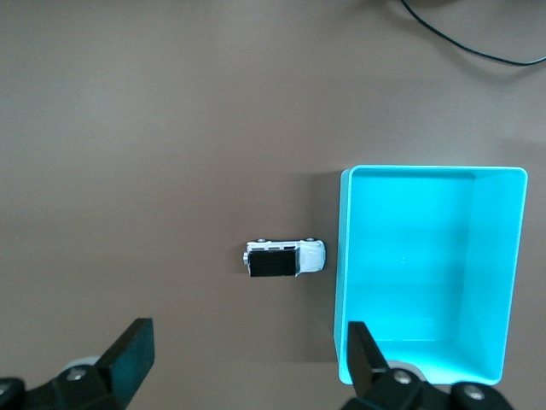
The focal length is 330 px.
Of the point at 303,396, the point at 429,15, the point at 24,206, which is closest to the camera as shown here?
the point at 429,15

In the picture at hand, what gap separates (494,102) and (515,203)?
0.176 m

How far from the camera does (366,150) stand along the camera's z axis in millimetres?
531

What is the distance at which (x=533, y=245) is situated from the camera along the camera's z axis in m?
0.556

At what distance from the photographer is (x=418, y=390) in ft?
0.323

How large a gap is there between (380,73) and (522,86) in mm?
228

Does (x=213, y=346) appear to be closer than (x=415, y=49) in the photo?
No

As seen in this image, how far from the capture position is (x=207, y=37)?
1.654 feet

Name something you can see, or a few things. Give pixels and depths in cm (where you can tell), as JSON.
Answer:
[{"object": "jeep", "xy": [285, 256], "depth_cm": 50.7}, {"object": "bin", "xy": [340, 256]}]

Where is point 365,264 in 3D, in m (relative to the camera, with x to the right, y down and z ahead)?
(0.153, 0.098, 0.558)

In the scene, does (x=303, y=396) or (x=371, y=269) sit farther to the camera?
(x=303, y=396)

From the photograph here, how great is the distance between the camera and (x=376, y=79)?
0.514 m

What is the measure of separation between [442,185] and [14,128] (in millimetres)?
698

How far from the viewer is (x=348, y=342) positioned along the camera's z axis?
5.66 inches

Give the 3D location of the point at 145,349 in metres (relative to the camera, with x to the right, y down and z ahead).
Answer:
(-0.056, 0.062, 0.141)

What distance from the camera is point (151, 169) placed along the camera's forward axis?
534mm

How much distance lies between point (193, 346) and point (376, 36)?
23.49 inches

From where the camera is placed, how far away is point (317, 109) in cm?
52.1
